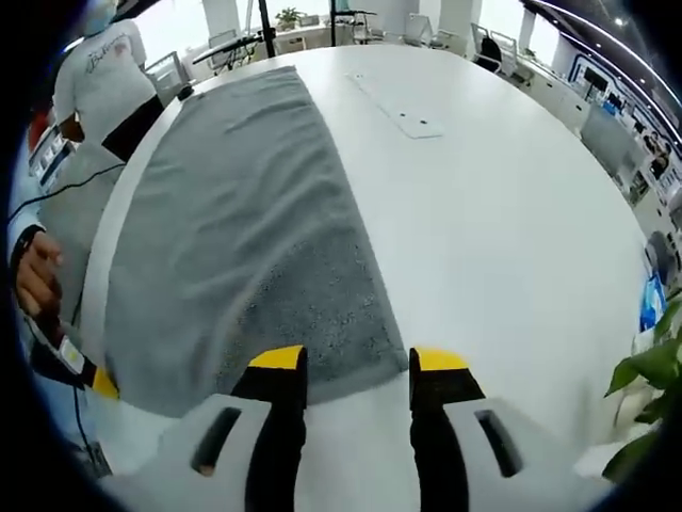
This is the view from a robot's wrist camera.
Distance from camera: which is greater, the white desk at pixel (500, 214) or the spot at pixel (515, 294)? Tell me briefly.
The white desk at pixel (500, 214), it's more distant.
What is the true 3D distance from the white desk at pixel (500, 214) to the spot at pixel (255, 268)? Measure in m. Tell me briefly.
Around 0.237 meters.
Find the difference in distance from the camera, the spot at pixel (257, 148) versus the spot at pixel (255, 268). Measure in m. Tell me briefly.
Just about 0.079 meters.
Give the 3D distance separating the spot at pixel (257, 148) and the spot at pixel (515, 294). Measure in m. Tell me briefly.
That's roughly 0.326 meters.
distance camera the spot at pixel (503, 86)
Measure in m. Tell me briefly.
It's 0.443 meters away.
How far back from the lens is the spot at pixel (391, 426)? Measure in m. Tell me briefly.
Around 0.113 meters.
